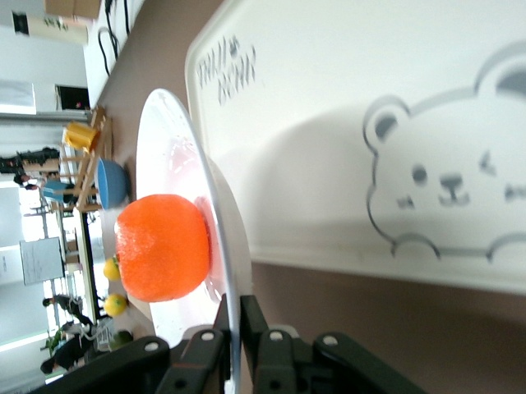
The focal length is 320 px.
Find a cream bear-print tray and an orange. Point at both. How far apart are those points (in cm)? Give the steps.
Cream bear-print tray: pixel (360, 125), depth ≈ 21.9 cm
Orange: pixel (161, 235), depth ≈ 19.6 cm
Gap in the image plane ≈ 14.9 cm
Depth gap = 21.9 - 19.6 = 2.3 cm
Total distance = √(gap in the image plane² + depth gap²) = √(14.9² + 2.3²) = 15.1 cm
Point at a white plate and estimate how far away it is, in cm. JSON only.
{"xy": [173, 164], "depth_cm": 25.3}
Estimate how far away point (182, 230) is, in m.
0.203
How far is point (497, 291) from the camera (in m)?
0.164
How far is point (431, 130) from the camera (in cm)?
18.0
